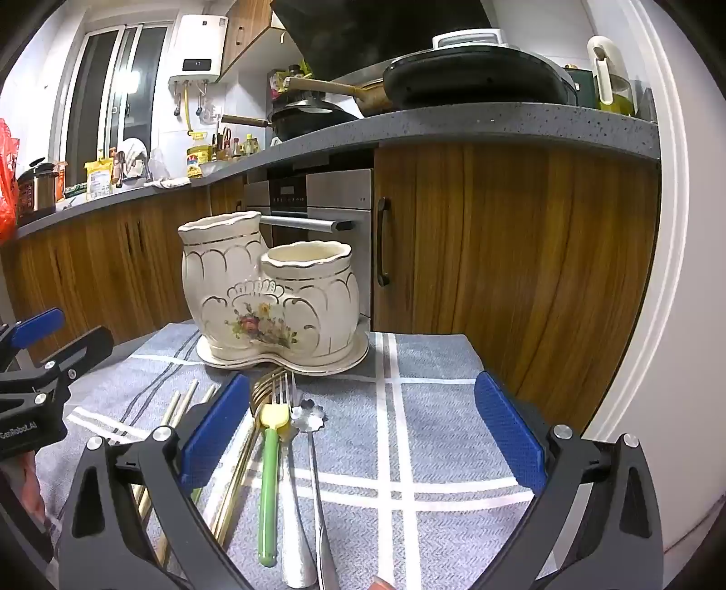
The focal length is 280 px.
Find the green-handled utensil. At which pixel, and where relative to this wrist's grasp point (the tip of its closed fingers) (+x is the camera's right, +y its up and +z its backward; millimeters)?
[268, 481], offset (-61, -84, -18)

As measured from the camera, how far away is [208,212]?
3.860 ft

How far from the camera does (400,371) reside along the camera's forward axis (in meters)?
0.271

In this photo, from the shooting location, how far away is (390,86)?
1.070 feet

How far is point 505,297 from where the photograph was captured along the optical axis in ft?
1.128

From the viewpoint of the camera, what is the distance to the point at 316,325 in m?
0.222

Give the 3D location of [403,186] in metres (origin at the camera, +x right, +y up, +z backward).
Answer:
(0.068, 0.175, -0.414)

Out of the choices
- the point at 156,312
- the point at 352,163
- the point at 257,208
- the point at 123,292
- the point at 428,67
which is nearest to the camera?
the point at 428,67

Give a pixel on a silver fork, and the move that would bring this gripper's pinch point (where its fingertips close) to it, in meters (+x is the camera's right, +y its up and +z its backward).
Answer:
(293, 522), offset (-0.041, -0.100, 0.003)

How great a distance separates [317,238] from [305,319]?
42.1 centimetres

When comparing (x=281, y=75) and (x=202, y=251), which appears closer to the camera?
(x=202, y=251)

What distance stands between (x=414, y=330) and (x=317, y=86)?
606mm

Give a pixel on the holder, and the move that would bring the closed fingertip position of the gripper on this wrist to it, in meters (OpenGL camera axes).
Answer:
[272, 300], offset (-0.072, 0.035, -0.092)

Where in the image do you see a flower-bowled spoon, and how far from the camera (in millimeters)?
(309,415), 210 millimeters

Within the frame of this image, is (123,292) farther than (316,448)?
Yes

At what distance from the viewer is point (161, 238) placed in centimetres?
103.5

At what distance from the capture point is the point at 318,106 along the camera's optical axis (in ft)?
2.694

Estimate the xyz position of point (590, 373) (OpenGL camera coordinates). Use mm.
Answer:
(301, -99, -263)

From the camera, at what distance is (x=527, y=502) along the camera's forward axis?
12.2 centimetres

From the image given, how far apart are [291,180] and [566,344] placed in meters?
0.653

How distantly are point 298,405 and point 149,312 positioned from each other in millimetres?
1287
